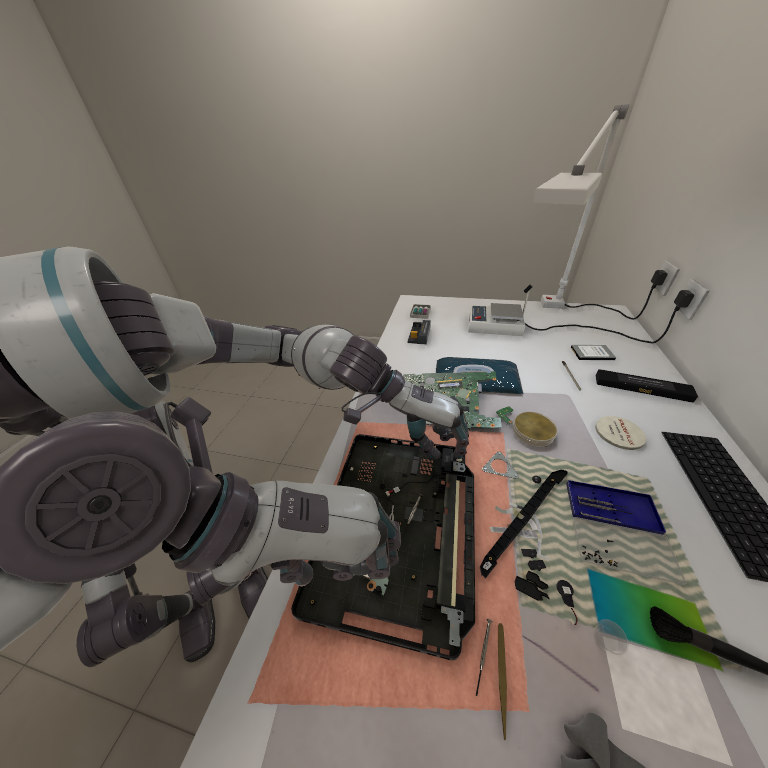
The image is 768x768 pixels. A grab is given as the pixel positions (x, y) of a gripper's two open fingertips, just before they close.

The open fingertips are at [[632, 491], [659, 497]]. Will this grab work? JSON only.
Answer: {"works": false, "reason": "slips"}

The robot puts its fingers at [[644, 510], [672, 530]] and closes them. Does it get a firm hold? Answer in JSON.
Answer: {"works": false, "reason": "slips"}

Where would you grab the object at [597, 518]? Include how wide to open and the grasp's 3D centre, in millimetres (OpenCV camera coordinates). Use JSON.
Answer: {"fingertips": [[615, 549], [620, 585]], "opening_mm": 57, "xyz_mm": [367, 287, 487]}

